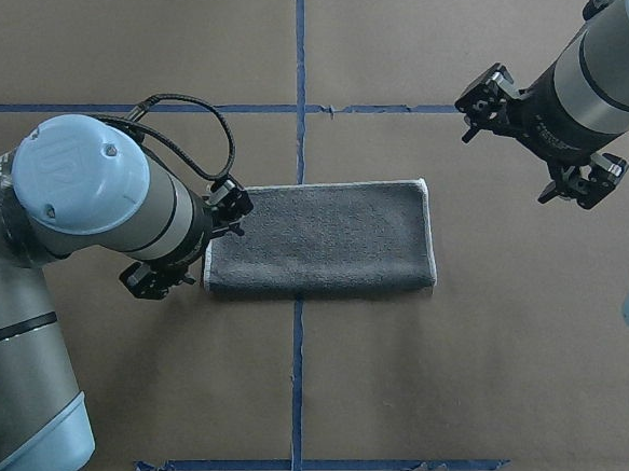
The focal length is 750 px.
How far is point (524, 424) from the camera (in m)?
0.770
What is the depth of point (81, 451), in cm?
52.4
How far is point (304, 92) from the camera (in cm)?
90.5
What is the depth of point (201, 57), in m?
0.925
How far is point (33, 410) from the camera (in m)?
0.507
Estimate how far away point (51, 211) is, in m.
0.478
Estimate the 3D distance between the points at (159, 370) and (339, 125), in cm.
34.4
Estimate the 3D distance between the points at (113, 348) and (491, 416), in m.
0.399
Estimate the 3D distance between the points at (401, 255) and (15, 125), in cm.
47.6
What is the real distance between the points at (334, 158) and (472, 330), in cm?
24.6
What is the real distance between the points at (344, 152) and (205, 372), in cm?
29.4
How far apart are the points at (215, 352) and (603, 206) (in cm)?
46.3
